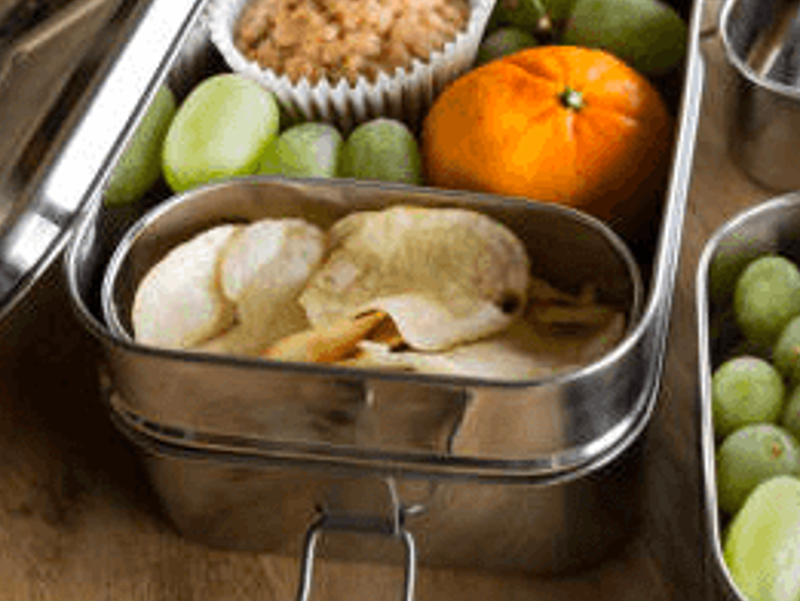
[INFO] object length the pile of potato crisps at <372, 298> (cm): 10.5
